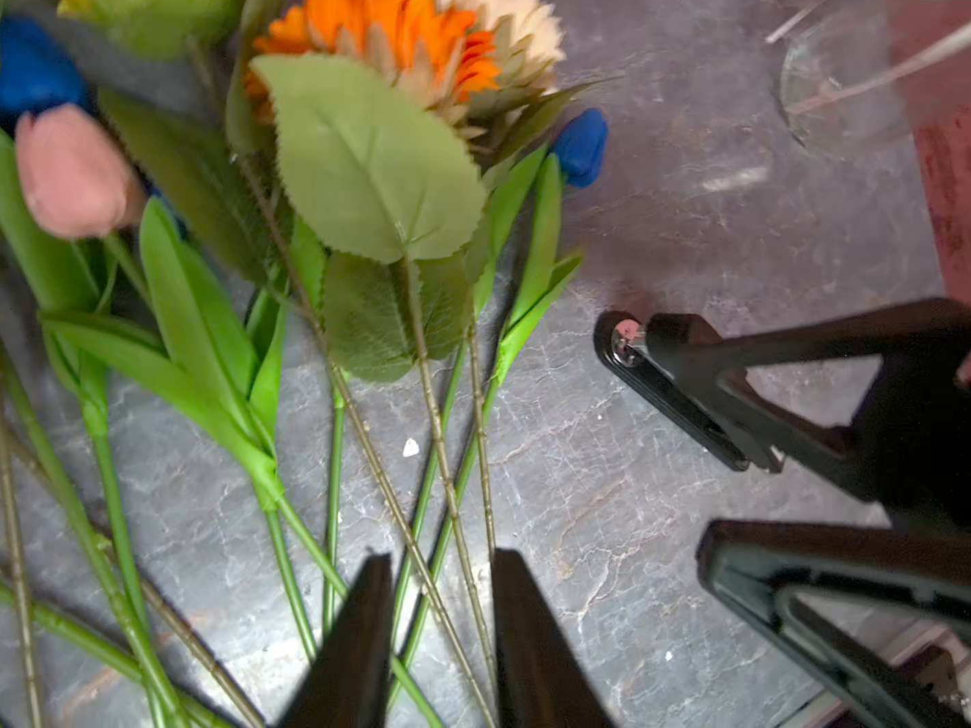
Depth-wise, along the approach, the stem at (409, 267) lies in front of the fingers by 118 millimetres.
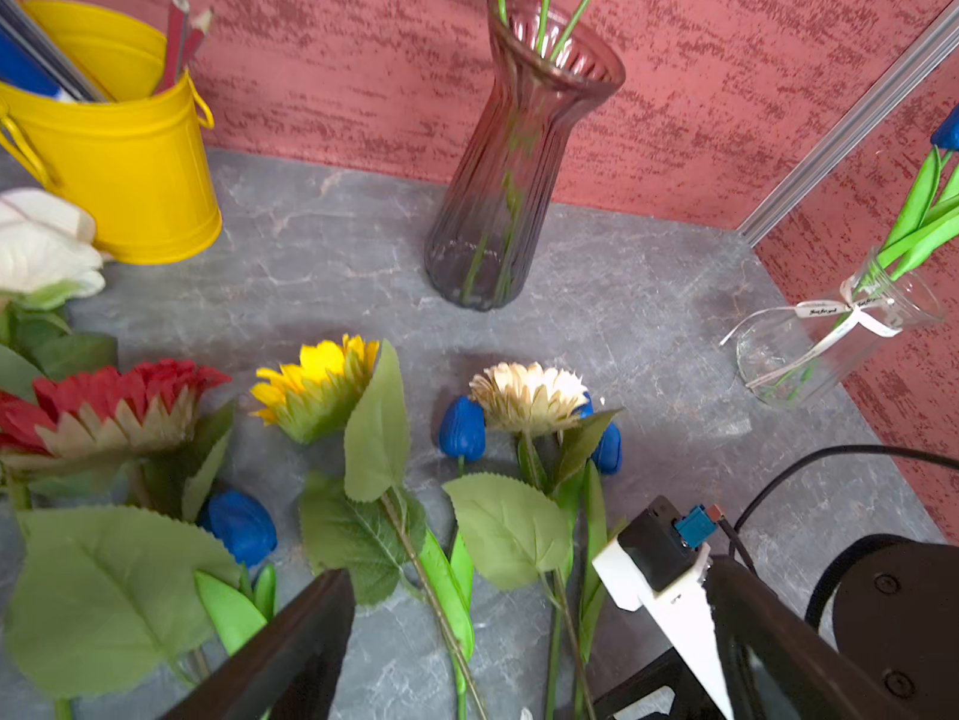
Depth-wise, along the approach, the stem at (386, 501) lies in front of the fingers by 130 millimetres.
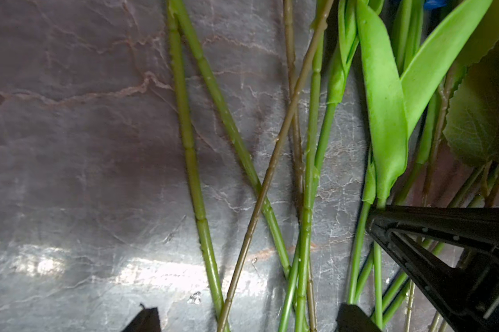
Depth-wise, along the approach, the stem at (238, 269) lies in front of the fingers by 42 millimetres.
